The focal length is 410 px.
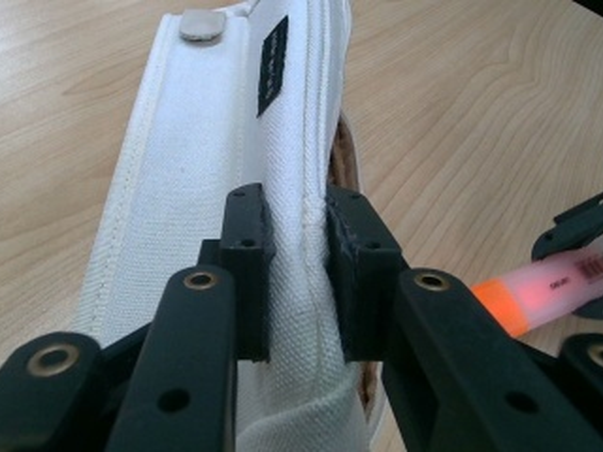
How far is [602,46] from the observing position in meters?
0.41

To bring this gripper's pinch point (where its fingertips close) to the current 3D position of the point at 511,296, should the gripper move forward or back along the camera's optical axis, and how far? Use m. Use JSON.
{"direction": "forward", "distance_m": 0.066}

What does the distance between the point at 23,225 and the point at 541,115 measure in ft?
1.12

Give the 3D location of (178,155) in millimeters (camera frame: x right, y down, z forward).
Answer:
(-61, -35, 197)

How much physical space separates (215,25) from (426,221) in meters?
0.17

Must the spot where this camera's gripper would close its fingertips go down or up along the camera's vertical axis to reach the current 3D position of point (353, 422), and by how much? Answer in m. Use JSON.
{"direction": "down", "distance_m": 0.040}

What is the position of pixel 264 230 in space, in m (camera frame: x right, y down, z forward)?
(-0.009, 0.001, 0.093)

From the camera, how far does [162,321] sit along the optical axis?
64mm

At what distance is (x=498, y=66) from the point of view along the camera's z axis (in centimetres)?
34.0

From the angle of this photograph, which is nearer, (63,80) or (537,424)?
(537,424)

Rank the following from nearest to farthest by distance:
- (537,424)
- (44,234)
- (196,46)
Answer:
(537,424) < (44,234) < (196,46)

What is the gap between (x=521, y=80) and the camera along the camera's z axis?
0.34 metres

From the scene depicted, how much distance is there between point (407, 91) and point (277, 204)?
0.722 feet

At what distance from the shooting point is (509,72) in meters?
0.34

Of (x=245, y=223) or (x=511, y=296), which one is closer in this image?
(x=245, y=223)

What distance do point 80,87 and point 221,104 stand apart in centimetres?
7.9

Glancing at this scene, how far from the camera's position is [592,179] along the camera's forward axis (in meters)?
0.29

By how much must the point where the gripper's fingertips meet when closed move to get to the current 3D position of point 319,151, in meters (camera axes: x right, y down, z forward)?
(0.004, -0.023, 0.004)

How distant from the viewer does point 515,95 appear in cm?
32.3

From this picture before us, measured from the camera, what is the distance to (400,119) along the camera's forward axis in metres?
0.27

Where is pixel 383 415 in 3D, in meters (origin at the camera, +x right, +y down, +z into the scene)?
(0.032, 0.076, 0.166)

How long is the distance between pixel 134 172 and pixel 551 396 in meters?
0.18

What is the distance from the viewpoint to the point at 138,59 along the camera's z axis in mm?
238

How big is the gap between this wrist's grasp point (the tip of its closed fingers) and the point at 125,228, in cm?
9.9

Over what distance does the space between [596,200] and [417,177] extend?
8.5 cm

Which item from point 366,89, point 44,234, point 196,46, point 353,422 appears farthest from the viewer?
point 366,89

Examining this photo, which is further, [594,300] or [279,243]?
[594,300]
